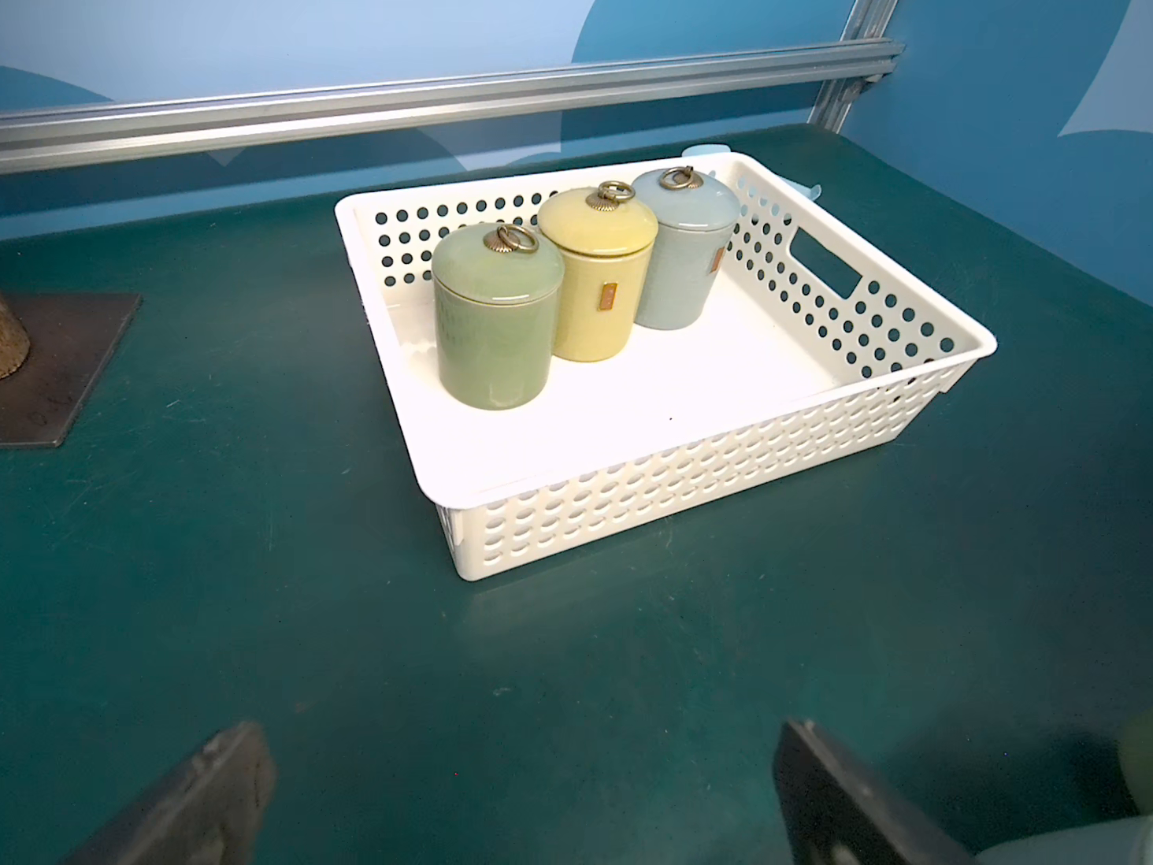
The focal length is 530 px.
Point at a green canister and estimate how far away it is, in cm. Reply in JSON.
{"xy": [499, 272], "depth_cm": 29.6}
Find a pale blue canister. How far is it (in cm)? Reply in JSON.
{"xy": [694, 206], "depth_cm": 35.0}
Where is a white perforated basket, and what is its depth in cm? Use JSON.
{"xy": [751, 361], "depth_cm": 39.4}
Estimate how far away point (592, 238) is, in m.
0.320
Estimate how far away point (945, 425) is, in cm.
36.7
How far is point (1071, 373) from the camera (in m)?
0.412
